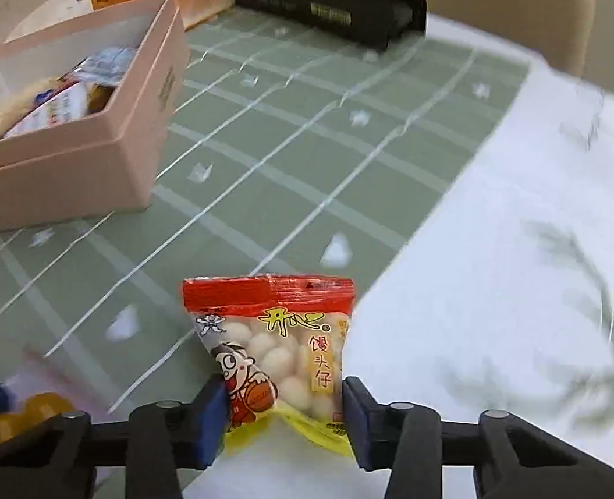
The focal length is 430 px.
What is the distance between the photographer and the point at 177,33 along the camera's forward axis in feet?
1.027

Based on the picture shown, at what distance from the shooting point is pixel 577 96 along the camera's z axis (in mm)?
274

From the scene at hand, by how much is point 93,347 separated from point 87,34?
294 millimetres

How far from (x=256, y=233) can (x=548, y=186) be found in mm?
171

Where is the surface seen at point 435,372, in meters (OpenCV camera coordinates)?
(0.053, 0.049, 0.167)

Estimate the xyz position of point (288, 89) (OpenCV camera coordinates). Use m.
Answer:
(-0.012, -0.118, 0.304)

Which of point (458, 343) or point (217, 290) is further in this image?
point (458, 343)

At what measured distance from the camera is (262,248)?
0.214 m

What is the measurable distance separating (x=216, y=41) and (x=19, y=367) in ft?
1.077

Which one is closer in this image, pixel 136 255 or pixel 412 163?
pixel 136 255

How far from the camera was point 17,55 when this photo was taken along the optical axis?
1.038 feet

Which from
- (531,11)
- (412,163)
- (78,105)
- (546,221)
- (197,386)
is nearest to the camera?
(197,386)

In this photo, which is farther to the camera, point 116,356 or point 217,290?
point 116,356

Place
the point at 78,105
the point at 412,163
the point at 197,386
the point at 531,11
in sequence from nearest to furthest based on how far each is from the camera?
the point at 197,386
the point at 412,163
the point at 78,105
the point at 531,11

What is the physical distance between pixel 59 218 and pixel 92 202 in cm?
2.9

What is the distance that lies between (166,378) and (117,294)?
2.18 inches

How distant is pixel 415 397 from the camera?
16.1 centimetres

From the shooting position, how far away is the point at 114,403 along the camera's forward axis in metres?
0.166

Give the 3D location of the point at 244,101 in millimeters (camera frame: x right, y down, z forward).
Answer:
(-44, -107, 299)

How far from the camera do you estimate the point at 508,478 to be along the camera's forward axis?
0.061 metres

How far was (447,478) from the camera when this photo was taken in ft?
0.447

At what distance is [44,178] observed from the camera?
0.209 m

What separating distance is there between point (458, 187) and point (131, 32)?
297mm
